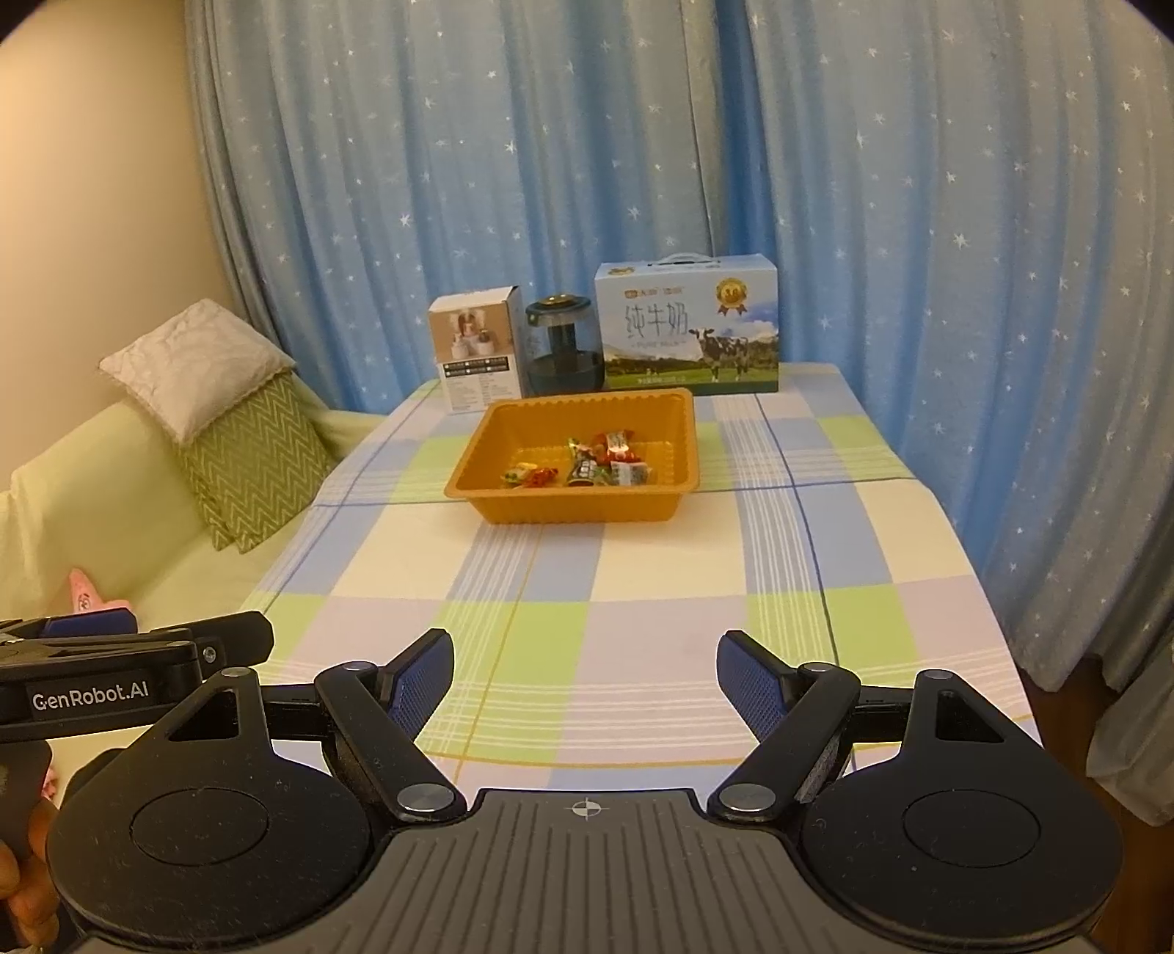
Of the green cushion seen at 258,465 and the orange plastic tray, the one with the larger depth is the green cushion.
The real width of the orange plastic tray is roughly 273 millimeters.
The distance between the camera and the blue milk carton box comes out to 789 millimeters.
